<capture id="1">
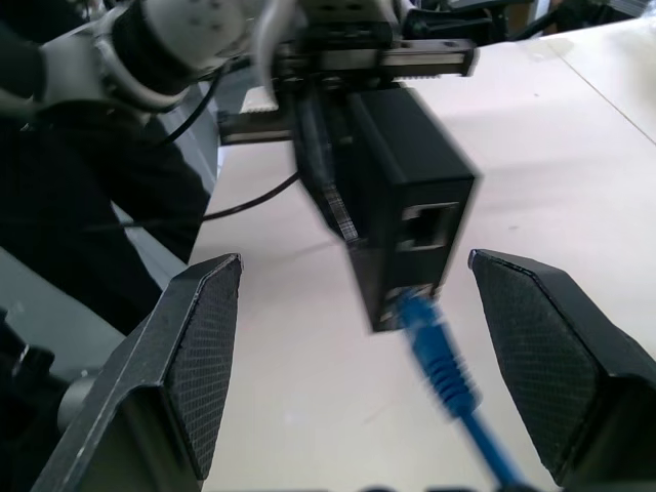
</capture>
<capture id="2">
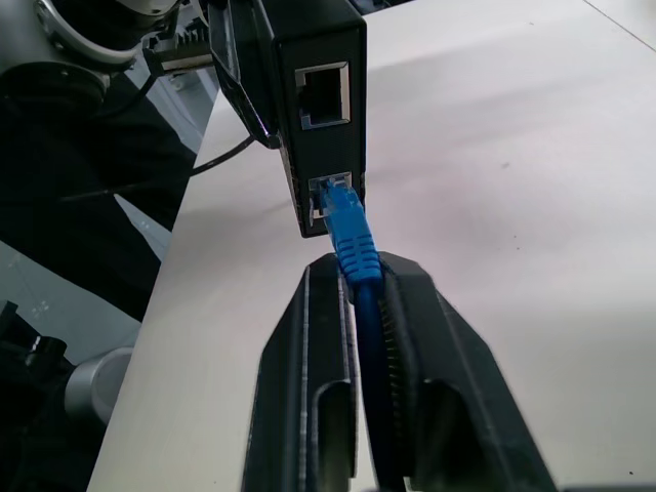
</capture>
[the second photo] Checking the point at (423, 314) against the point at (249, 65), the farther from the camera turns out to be the point at (249, 65).
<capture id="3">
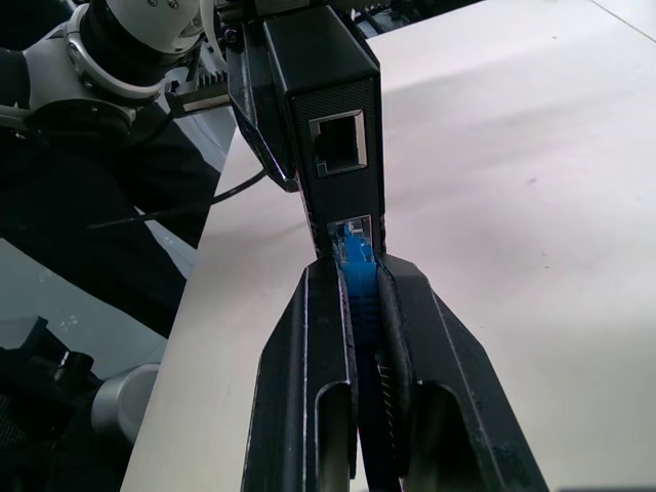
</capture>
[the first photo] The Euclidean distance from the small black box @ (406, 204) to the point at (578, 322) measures 4 cm.
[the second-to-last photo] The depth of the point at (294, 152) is 11 cm.
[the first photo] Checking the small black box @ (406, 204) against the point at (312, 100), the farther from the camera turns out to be the point at (312, 100).
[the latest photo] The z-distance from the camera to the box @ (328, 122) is 9 cm.
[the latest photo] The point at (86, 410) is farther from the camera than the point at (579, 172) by 15 cm.
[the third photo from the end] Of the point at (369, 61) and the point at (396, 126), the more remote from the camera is the point at (369, 61).
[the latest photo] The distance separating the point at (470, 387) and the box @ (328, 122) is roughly 6 cm.
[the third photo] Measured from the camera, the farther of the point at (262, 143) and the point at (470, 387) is the point at (262, 143).
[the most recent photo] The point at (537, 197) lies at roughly 24 cm from the camera.
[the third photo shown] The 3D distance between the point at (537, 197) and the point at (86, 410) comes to 44 cm.
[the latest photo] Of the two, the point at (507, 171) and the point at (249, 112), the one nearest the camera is the point at (249, 112).
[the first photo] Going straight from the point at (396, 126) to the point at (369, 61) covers 4 cm.
